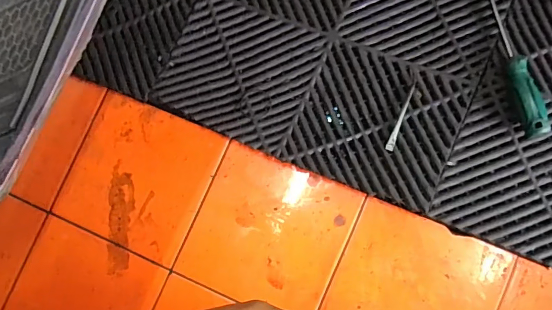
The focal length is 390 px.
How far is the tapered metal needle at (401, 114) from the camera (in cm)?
51.4
